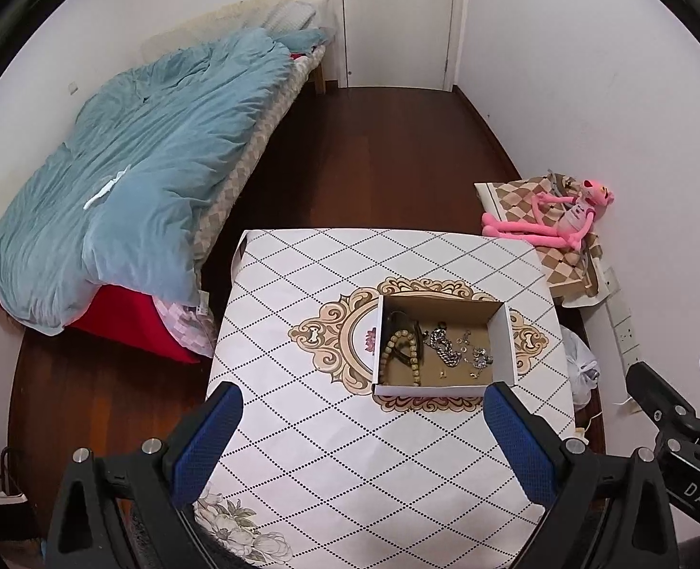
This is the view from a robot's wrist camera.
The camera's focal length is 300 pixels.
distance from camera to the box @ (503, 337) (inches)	14.1
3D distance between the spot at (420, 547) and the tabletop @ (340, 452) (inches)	6.9
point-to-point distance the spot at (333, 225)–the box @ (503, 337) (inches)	35.9
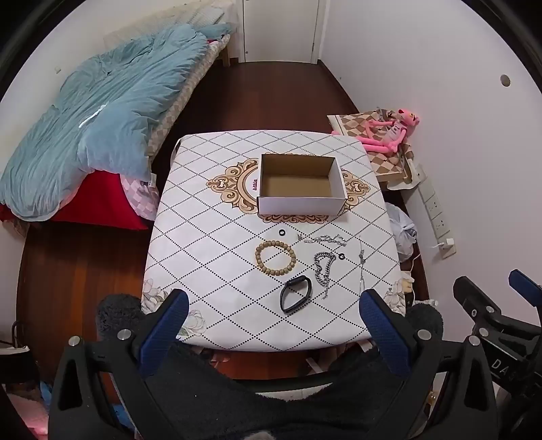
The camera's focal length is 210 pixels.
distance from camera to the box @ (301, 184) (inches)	19.3
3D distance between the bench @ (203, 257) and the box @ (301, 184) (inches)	11.1
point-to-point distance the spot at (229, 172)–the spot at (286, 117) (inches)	42.3
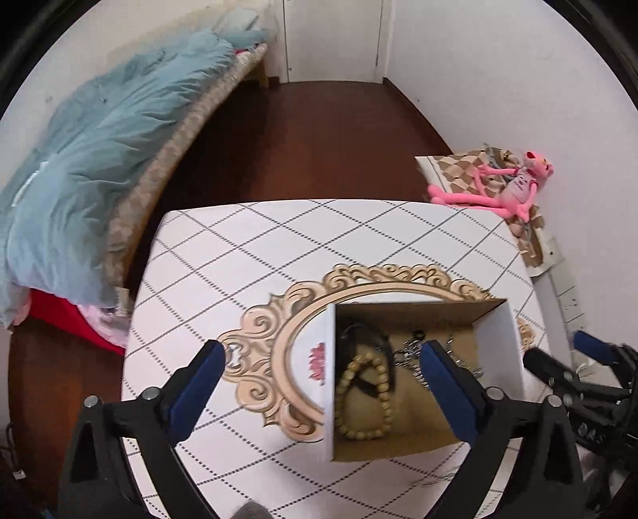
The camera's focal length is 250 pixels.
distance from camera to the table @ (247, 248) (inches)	11.7
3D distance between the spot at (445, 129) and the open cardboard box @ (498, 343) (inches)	51.6
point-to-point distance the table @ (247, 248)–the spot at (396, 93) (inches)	80.3
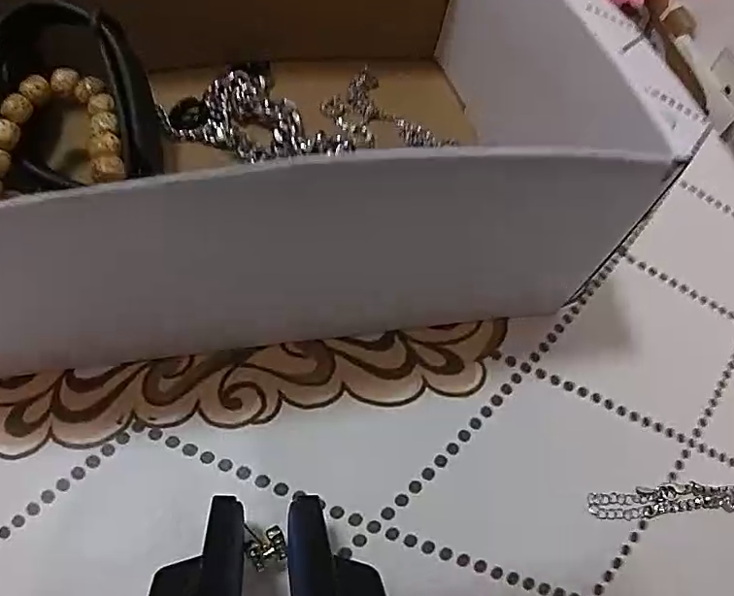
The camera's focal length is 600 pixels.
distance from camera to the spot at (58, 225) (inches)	3.5
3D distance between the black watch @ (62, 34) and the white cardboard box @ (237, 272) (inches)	4.4
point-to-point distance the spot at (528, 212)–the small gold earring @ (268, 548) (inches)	3.8
